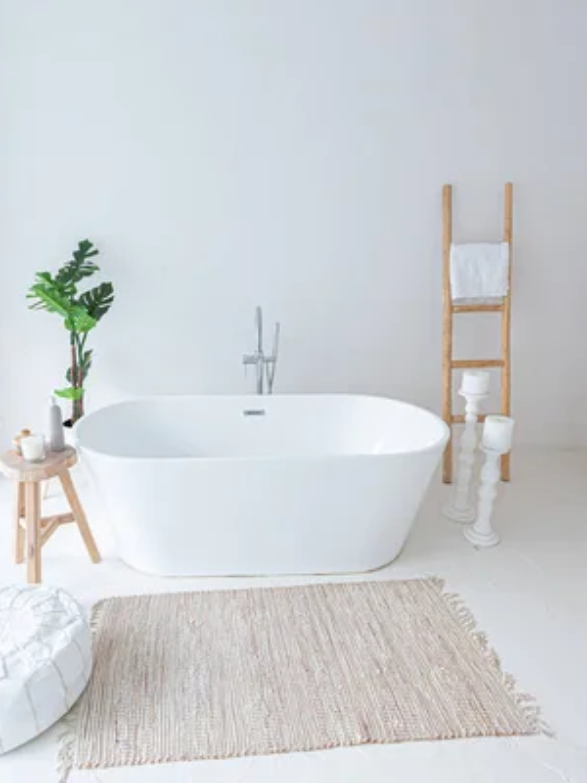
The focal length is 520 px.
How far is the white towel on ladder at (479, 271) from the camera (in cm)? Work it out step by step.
Edge pixels: (479, 242), (479, 300)
Real span ≈ 28.3 cm
Span in the image = 300 - 242 = 58 px
Depth = focal length · real span / span in the image = 520 · 28.3 / 58 = 253.7 cm
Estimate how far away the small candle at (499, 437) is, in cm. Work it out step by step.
Edge pixels: (497, 415), (497, 453)
Real span ≈ 15.4 cm
Span in the image = 453 - 415 = 38 px
Depth = focal length · real span / span in the image = 520 · 15.4 / 38 = 210.7 cm
